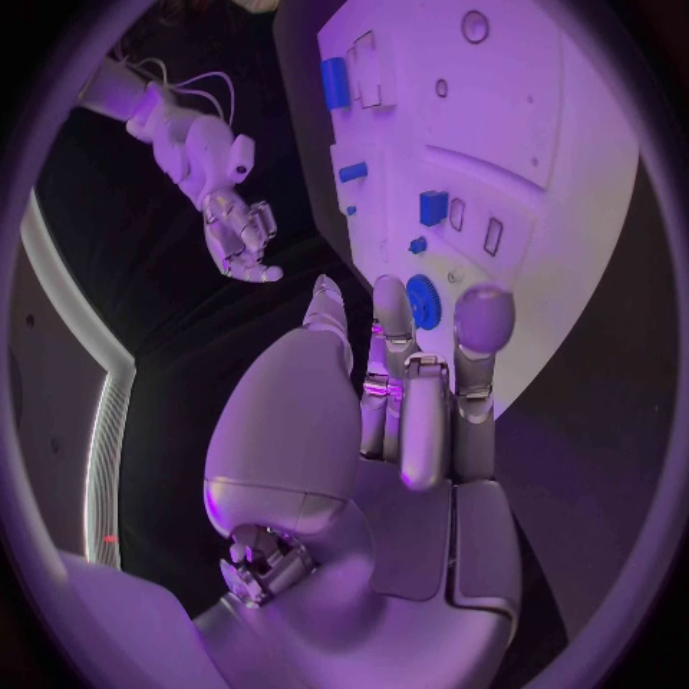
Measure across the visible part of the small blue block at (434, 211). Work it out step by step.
Real size ≈ 2.3 cm
Opposite edges: (434, 191), (434, 224)
Size in pixels = 224 − 191 = 33 px
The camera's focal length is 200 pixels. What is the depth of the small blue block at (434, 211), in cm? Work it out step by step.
Distance from the camera = focal length × real size / size in pixels = 200 × 2.3 / 33 = 13.9 cm
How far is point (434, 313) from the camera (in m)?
0.223
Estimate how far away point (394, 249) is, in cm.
26.4
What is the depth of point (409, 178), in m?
0.171
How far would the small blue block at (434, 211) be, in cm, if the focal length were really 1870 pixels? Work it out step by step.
Distance from the camera = focal length × real size / size in pixels = 1870 × 2.3 / 33 = 130.3 cm
